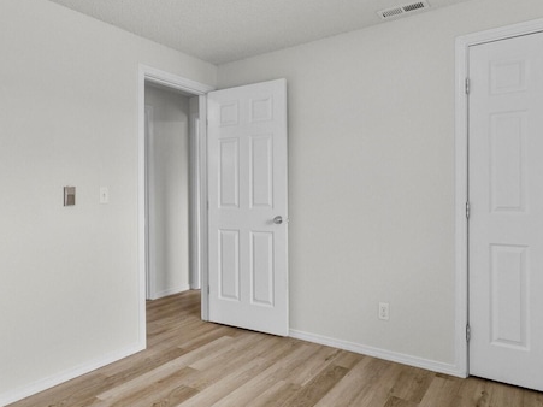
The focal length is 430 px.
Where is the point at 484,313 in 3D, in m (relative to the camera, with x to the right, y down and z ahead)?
(1.31, 0.68, 2.76)

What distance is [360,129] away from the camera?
3180 mm

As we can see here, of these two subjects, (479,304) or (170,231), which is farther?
(170,231)

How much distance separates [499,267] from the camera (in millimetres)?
2714

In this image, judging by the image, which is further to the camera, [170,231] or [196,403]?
[170,231]

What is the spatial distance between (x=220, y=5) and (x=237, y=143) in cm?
122

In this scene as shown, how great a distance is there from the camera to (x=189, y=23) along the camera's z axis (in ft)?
9.69

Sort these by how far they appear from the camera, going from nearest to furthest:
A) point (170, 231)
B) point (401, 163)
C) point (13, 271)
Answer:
point (13, 271) < point (401, 163) < point (170, 231)

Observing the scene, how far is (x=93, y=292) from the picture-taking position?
2.83 meters

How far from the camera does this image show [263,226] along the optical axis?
3.56 metres

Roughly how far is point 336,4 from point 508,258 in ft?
6.16

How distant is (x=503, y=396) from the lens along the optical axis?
8.36 ft

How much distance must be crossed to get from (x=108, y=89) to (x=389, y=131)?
199 centimetres

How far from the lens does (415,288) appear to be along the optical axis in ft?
9.80

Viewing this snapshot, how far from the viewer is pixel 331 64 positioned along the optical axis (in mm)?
3295

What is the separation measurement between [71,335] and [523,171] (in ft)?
9.71

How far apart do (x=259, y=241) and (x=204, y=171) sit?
2.84ft

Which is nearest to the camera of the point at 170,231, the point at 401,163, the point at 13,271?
the point at 13,271

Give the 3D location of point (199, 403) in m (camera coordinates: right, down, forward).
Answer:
(-0.41, 1.13, 2.38)

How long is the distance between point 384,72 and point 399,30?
11.2 inches

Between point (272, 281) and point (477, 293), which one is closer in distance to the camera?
point (477, 293)

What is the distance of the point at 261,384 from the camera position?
264cm

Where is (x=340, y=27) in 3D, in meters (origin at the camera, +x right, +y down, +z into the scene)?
(0.48, -1.26, 3.10)
